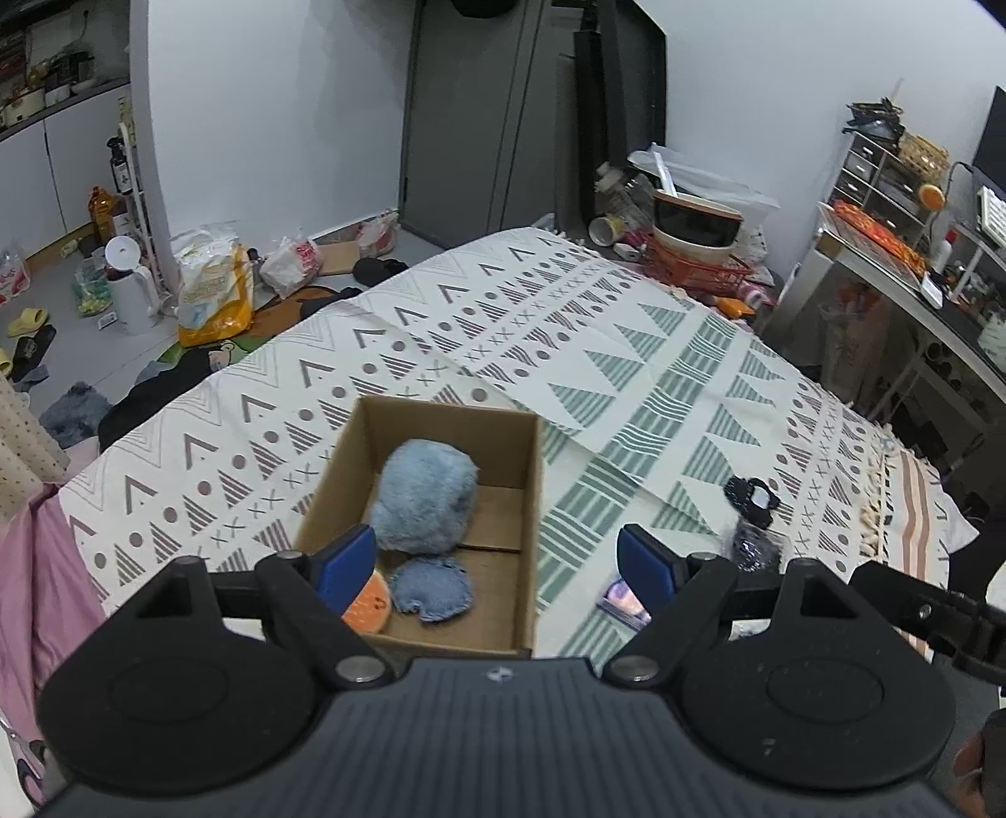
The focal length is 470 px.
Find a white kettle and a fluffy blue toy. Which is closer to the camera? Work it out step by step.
White kettle: at (134, 294), depth: about 102.4 cm
Fluffy blue toy: at (424, 504), depth: about 32.4 cm
Compare the depths: 32.4 < 102.4
Answer: fluffy blue toy
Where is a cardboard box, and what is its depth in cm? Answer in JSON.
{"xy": [497, 552], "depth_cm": 37.7}
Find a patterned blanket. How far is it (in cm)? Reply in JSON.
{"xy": [658, 399], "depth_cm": 53.6}
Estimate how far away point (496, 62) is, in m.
1.10
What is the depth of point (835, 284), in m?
0.83
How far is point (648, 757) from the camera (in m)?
0.04
